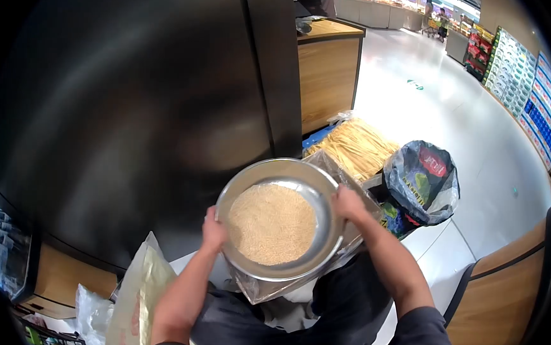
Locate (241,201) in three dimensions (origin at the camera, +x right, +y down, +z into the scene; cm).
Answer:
(-11.1, 9.4, 62.7)

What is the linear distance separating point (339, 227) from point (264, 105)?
0.386m

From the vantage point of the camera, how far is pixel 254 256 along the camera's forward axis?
0.536m

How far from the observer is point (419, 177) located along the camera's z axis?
567 millimetres

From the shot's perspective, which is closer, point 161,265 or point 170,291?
point 170,291

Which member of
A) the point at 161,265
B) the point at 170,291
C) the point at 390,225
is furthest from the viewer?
the point at 390,225

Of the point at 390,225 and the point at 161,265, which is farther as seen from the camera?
the point at 390,225

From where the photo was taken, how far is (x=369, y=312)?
32.3 cm

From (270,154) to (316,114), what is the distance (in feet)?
1.902

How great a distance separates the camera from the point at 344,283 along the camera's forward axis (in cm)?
41.0

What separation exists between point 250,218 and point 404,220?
479 millimetres

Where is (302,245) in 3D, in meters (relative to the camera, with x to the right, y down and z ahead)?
(0.079, 0.217, 0.547)

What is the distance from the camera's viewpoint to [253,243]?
558 mm

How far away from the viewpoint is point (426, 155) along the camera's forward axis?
50.1 centimetres

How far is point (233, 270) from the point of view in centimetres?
53.1

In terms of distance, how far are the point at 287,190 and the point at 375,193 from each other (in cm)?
31.2

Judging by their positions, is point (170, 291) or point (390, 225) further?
point (390, 225)

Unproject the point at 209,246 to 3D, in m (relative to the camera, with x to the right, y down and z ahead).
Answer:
(-0.154, 0.171, 0.412)

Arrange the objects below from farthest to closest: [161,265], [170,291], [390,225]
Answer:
1. [390,225]
2. [161,265]
3. [170,291]

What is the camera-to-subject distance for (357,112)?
111.3cm

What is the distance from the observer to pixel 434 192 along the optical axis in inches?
20.36

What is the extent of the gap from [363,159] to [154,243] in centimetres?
91.9

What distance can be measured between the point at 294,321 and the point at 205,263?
61.6cm
